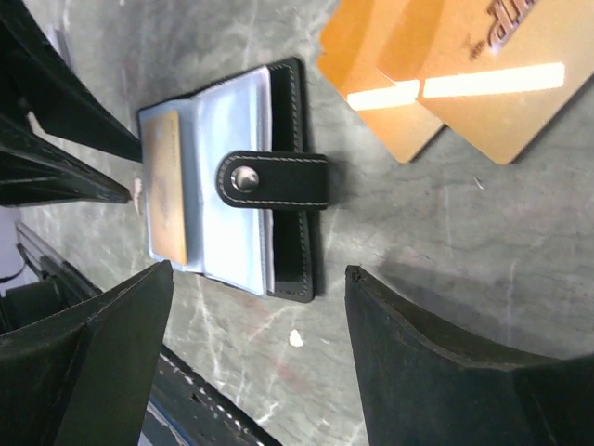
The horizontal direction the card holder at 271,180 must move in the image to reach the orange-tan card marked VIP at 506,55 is right.
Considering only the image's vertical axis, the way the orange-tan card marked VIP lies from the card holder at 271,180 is up.
